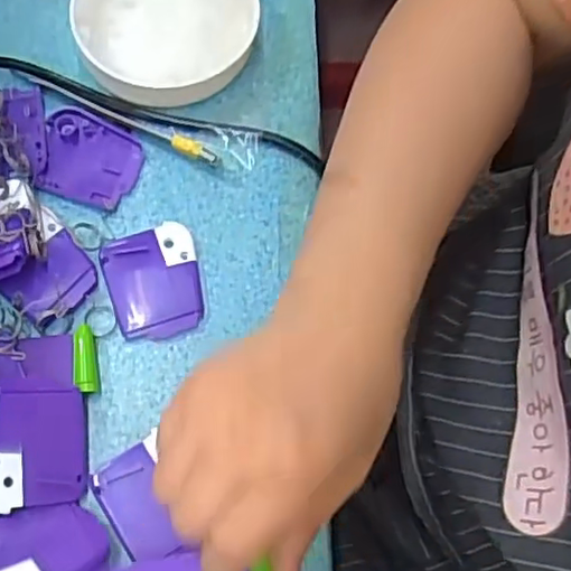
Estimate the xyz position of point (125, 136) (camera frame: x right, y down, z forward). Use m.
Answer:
(-0.095, -0.086, 0.392)

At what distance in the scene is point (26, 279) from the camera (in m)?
0.343

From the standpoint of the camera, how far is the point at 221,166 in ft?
1.311

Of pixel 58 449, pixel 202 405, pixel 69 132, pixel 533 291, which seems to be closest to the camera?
pixel 202 405

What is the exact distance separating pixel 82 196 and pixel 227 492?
0.689 ft

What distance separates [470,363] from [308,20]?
229 millimetres

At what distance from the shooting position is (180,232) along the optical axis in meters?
0.378

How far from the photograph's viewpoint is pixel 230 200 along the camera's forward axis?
39.4 centimetres

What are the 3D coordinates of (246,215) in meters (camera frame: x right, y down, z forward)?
(-0.025, -0.038, 0.394)

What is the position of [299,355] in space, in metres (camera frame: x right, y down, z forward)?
(0.003, 0.028, 0.272)

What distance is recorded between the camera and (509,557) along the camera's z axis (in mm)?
328

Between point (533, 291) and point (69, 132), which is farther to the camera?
point (69, 132)

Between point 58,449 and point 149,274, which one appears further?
point 149,274

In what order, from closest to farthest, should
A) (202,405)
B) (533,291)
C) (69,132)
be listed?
(202,405) < (533,291) < (69,132)

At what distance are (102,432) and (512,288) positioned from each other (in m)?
0.225

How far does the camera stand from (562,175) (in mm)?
317

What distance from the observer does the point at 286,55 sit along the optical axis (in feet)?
1.422

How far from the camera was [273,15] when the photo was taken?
442 mm

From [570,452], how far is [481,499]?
46 mm

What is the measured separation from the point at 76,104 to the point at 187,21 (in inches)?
3.09

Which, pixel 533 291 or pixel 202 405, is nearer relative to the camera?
pixel 202 405

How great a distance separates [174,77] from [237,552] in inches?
10.23

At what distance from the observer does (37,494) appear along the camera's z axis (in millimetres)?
298
